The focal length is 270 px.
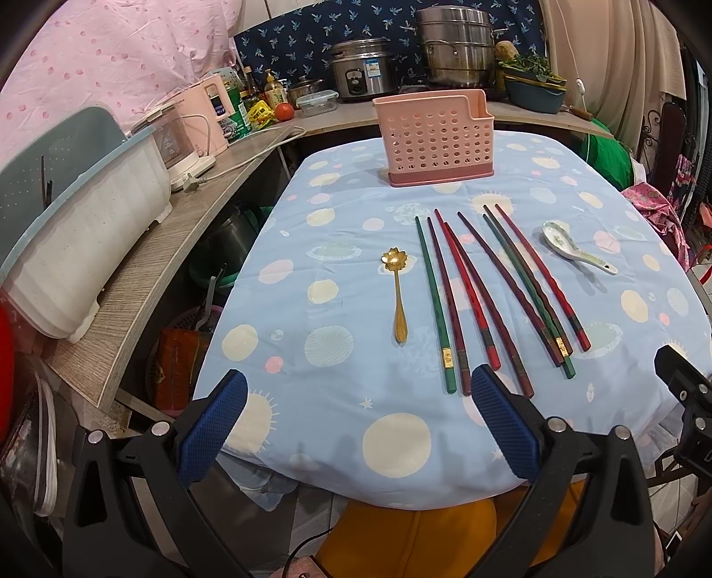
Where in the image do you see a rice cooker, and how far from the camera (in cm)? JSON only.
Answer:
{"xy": [363, 71], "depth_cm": 75.3}

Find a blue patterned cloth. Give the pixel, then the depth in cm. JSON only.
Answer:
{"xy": [338, 276], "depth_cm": 31.5}

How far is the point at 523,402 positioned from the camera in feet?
0.249

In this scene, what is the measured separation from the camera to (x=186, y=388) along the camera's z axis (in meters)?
0.421

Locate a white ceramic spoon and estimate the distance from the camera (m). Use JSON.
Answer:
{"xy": [574, 247], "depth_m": 0.253}

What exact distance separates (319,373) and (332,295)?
0.299 ft

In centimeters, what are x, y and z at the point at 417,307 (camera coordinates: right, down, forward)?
(5.9, 1.9, 26.4)

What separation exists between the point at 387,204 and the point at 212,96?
26.37 inches

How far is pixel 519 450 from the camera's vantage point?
63 mm

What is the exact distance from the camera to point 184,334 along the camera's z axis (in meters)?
0.438

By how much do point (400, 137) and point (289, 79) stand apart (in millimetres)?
1116

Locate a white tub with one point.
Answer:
(76, 231)

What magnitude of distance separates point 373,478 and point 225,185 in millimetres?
499

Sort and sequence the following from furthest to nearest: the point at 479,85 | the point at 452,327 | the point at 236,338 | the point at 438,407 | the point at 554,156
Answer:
the point at 479,85 > the point at 554,156 > the point at 236,338 > the point at 452,327 > the point at 438,407

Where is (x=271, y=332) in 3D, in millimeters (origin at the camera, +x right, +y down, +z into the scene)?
(-91, 47, 280)

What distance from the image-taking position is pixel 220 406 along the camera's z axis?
3.29 inches

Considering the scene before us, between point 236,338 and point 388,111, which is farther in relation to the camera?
point 388,111

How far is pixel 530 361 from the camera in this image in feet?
0.644

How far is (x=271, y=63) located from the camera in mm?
946

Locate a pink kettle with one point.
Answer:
(214, 120)

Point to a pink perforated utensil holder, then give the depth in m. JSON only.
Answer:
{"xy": [435, 141], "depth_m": 0.362}

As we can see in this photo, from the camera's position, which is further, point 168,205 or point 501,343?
point 168,205

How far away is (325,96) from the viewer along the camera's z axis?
0.773 meters
